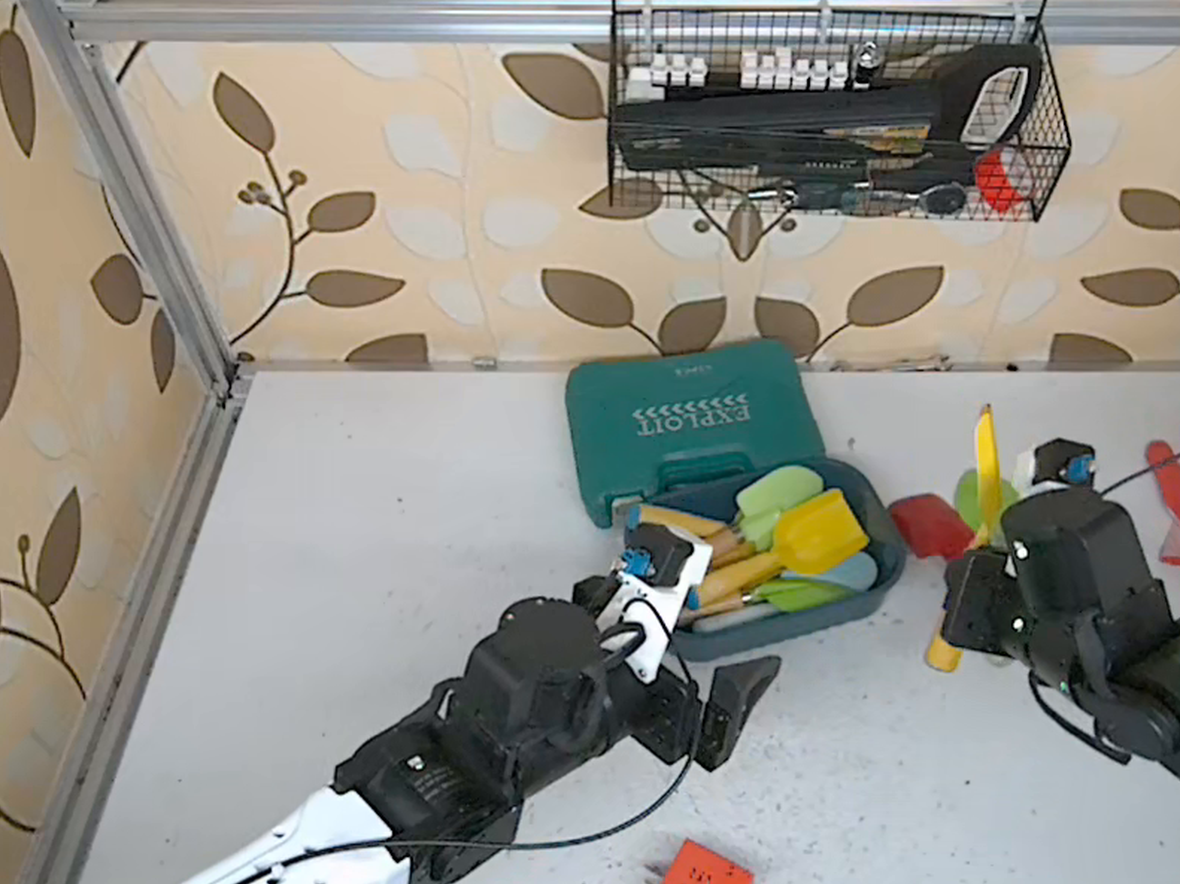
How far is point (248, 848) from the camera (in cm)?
52.0
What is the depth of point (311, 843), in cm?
52.6
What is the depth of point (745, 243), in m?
1.144
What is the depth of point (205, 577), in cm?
107.7
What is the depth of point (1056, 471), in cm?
70.5
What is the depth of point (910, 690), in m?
0.984
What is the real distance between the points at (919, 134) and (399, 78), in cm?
47.7
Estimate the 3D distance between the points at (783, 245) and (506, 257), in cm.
28.9
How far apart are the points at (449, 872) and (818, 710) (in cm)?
47.1
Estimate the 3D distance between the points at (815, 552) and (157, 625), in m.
0.630
